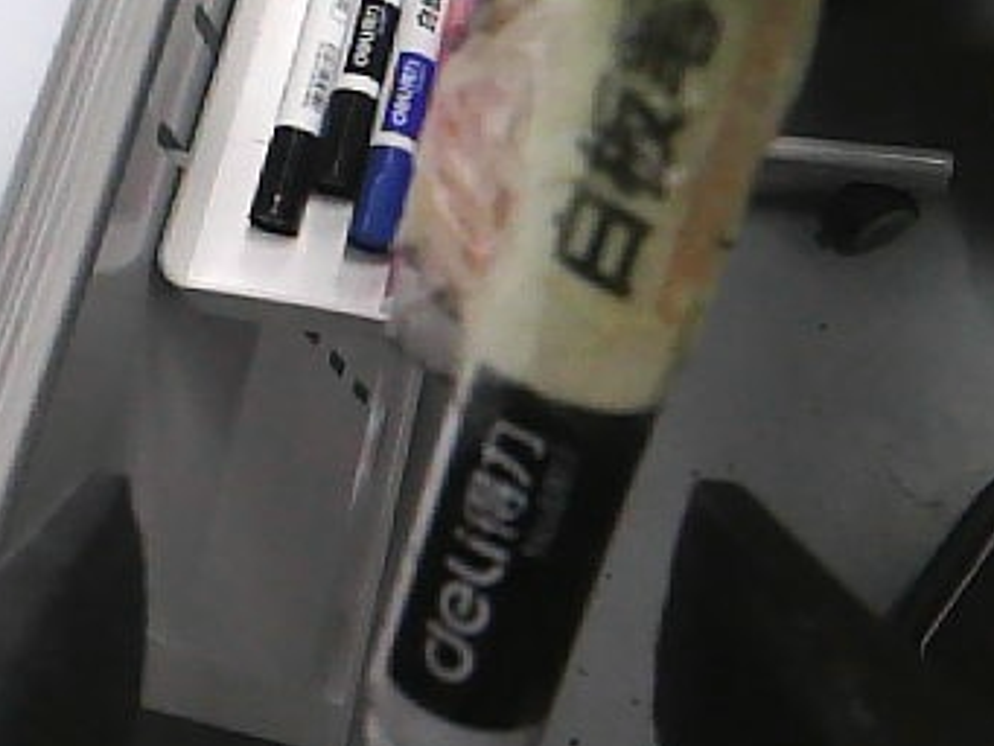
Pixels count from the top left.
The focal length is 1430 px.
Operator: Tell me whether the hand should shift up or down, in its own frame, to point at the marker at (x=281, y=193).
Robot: It's down in the gripper's frame.
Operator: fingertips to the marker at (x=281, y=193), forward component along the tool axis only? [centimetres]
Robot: Around 30.4 cm to go.
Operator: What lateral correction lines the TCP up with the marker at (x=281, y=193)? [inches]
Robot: 1.3 in to the left, approximately.
